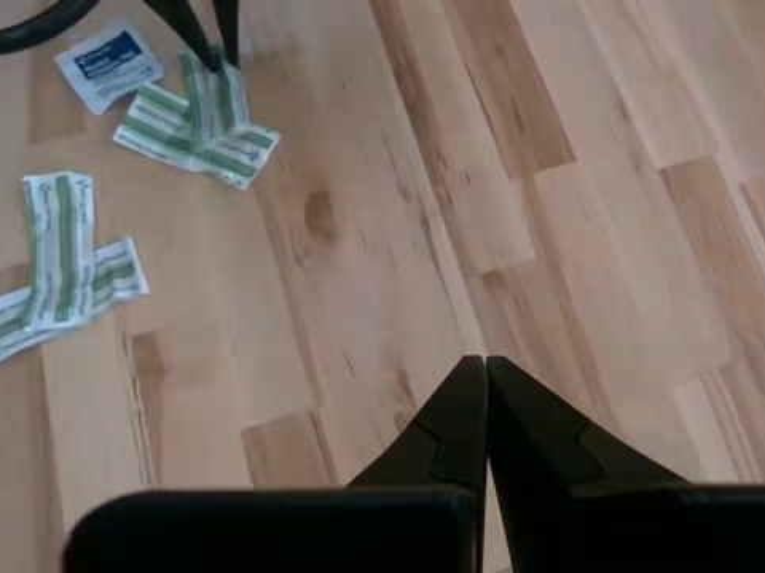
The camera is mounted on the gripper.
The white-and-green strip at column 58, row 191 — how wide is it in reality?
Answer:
0.032 m
